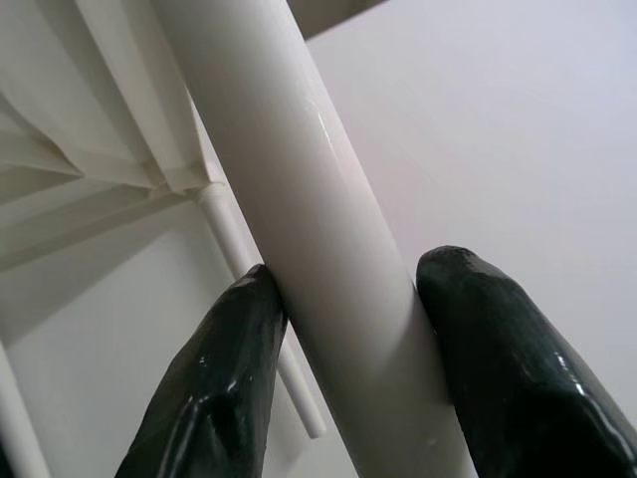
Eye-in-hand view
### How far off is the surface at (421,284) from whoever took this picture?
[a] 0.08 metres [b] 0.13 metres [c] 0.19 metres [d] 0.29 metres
[a] 0.08 metres

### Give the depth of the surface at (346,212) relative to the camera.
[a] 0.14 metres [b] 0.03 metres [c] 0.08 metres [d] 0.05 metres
[c] 0.08 metres

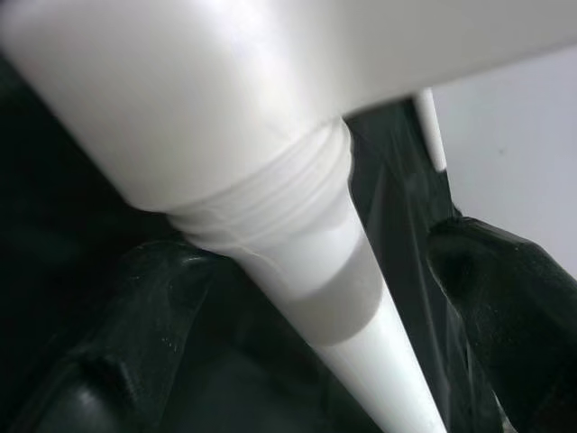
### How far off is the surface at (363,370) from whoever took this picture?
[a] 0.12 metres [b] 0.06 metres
[a] 0.12 metres

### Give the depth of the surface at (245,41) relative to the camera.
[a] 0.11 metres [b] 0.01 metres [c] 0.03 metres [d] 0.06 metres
[d] 0.06 metres

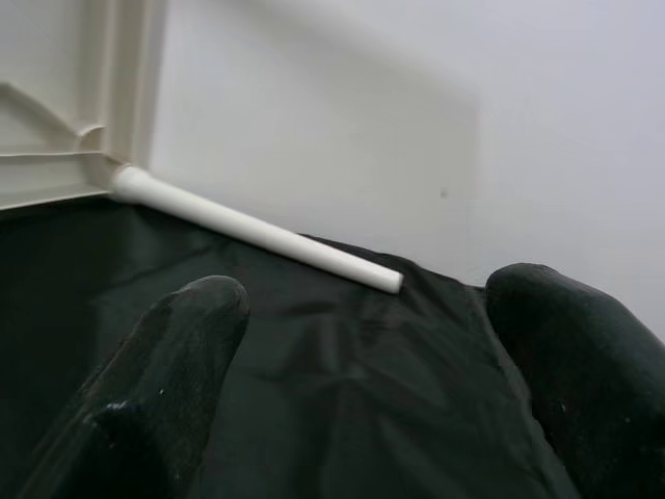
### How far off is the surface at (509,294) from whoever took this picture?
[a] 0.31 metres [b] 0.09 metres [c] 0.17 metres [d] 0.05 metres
[b] 0.09 metres

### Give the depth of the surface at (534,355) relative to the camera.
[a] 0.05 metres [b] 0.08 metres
[b] 0.08 metres

